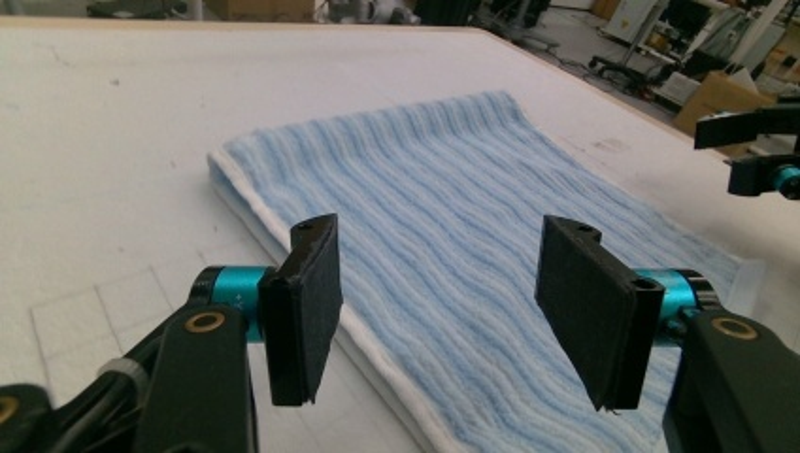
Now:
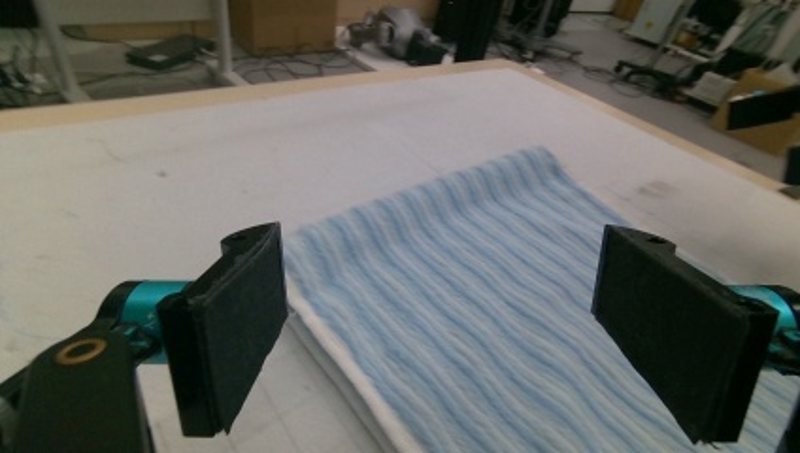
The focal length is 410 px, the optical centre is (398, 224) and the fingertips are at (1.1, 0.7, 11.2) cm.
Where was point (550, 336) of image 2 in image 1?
[494, 243]
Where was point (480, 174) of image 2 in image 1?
[441, 108]
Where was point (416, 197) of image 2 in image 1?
[375, 119]
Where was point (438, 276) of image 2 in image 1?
[391, 187]
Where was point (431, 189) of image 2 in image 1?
[391, 114]
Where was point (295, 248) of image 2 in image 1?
[248, 144]
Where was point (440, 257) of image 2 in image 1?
[394, 173]
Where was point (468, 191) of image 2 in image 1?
[428, 121]
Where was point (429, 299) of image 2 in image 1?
[380, 204]
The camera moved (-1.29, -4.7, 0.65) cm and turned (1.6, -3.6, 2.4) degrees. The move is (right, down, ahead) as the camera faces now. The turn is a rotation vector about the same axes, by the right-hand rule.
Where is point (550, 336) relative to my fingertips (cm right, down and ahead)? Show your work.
In image 1: (494, 243)
Lens distortion: small
Without the rotation = (494, 243) rotated by (-1.6, 3.6, -2.4) degrees = (523, 250)
Parallax in y = 250 - 336 = -86 px
Pixels from centre = 250 - 224 = 26 px
Depth = (focal length * move down - pixels from centre * move ahead) / parallax = (410 * (-4.7) - 26 * 0.65) / (-86) = (-1927 - 16.9) / (-86) = -1943.9 / (-86) = 22.6 cm
Right of the camera = (x - centre x) * depth / focal length = (550 - 398) * 22.6 / 410 = 8.4 cm
Down from the camera = (y - centre y) * depth / focal length = (336 - 224) * 22.6 / 410 = 6.2 cm
Offset = (right, down, depth) - fingertips = (8.4, 6.2, 22.6) - (1.1, 0.7, 11.2) = (7.3, 5.5, 11.4) cm
Between the fingers? no
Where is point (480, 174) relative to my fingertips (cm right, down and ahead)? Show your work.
In image 1: (441, 108)
Lens distortion: small
Without the rotation = (441, 108) rotated by (-1.6, 3.6, -2.4) degrees = (462, 117)
Parallax in y = 117 - 174 = -57 px
Pixels from centre = 117 - 224 = -107 px
Depth = (focal length * move down - pixels from centre * move ahead) / parallax = (410 * (-4.7) - (-107) * 0.65) / (-57) = (-1927 - (-69.55)) / (-57) = -1857.45 / (-57) = 32.6 cm
Right of the camera = (x - centre x) * depth / focal length = (480 - 398) * 32.6 / 410 = 6.5 cm
Down from the camera = (y - centre y) * depth / focal length = (174 - 224) * 32.6 / 410 = -4.0 cm
Offset = (right, down, depth) - fingertips = (6.5, -4.0, 32.6) - (1.1, 0.7, 11.2) = (5.4, -4.7, 21.4) cm
Between the fingers? no
